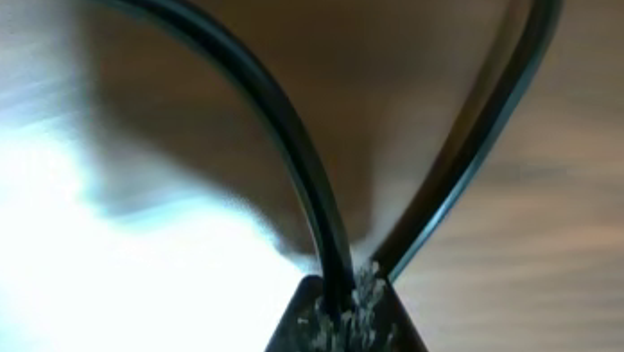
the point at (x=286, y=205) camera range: 4.1 inches
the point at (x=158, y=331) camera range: 4.5 inches
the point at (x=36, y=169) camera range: 3.8 inches
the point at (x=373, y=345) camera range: 2.9 inches
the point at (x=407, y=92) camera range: 3.8 inches
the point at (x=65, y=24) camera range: 3.4 inches
